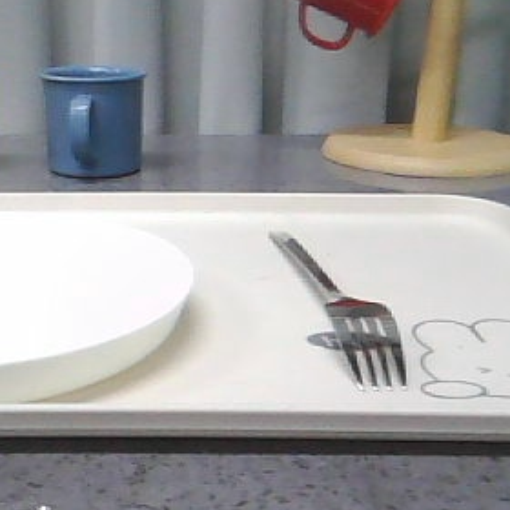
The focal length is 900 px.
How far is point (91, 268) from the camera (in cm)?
42.2
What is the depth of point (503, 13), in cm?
76.0
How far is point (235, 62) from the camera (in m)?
0.749
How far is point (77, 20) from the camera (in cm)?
80.6
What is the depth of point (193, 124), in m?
0.820
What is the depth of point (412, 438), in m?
0.269
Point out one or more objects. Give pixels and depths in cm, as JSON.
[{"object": "wooden mug tree stand", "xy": [430, 148], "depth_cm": 66.5}, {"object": "blue enamel mug", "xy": [93, 115], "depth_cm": 59.4}]
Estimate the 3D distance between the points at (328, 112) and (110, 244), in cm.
42.1
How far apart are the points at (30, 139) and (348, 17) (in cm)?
29.3
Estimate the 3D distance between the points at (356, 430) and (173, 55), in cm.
62.2
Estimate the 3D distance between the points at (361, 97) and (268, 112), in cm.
9.9
